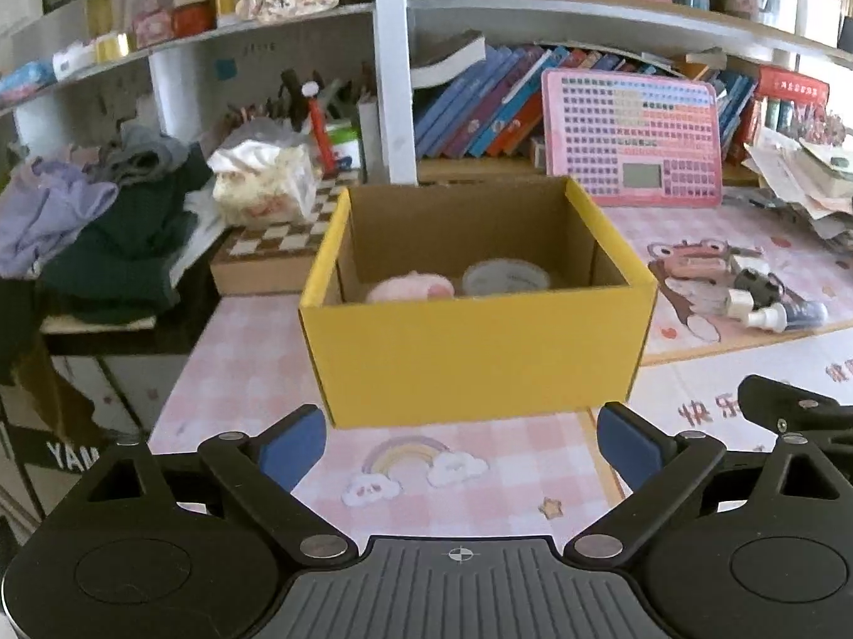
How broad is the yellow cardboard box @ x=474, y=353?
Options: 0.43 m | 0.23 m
0.23 m
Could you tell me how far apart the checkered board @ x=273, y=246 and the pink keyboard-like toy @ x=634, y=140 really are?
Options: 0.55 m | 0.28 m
0.55 m
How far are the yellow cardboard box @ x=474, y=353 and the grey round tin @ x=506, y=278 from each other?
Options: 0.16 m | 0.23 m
0.16 m
